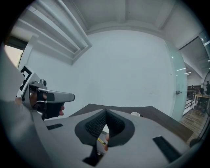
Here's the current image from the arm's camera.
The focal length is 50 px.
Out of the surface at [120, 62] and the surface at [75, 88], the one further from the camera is the surface at [75, 88].
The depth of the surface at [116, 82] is 34.6 inches.
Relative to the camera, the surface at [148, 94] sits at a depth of 29.5 inches.
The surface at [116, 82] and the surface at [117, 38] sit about 41.7 inches from each other.
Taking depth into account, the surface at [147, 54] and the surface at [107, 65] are 35.3 inches apart.
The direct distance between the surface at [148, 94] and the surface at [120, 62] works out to 31.4 inches.
